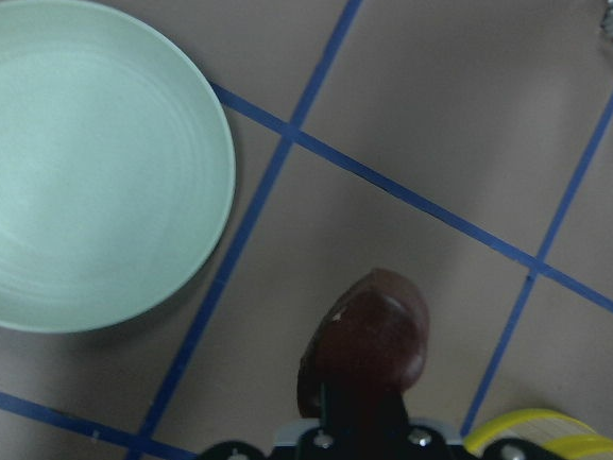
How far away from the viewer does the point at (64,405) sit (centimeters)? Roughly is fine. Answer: 33
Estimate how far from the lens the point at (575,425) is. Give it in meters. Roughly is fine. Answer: 0.41
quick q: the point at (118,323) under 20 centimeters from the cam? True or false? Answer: False
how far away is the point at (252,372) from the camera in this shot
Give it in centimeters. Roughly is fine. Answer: 36
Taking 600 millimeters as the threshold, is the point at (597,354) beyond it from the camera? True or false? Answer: False
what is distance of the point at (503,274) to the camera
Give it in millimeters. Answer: 415
